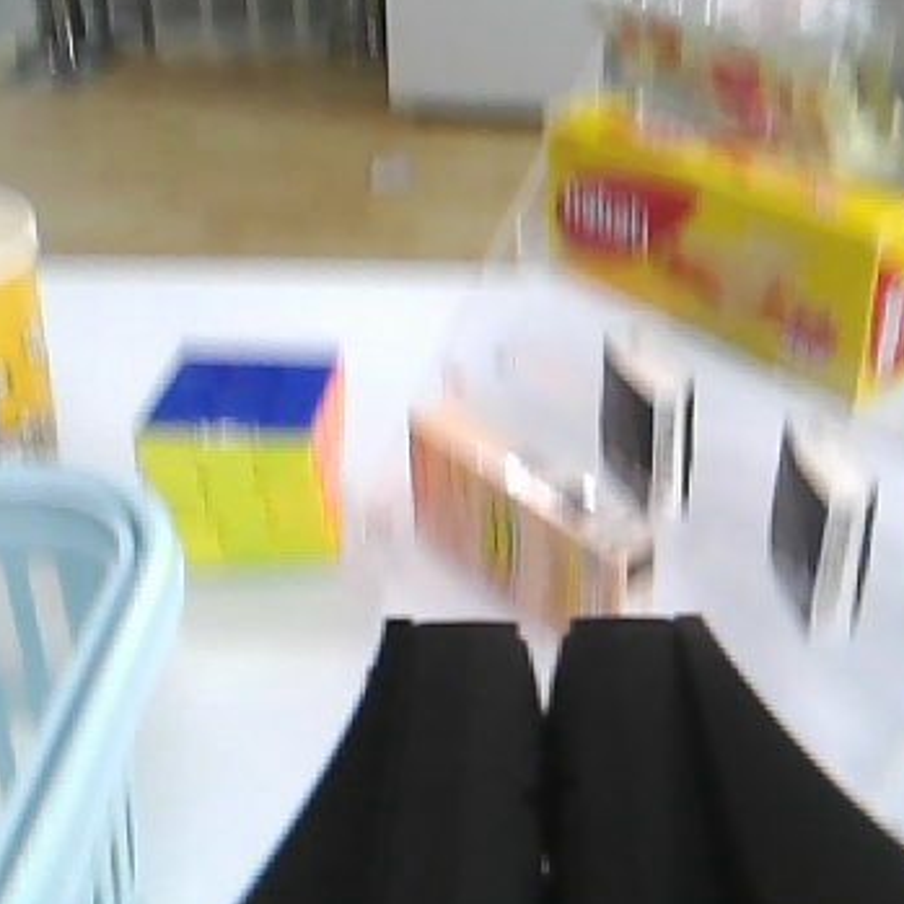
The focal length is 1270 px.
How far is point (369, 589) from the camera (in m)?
0.657
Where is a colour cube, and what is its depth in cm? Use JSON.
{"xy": [244, 431], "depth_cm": 62.4}
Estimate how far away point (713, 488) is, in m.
0.725
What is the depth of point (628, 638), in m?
0.109
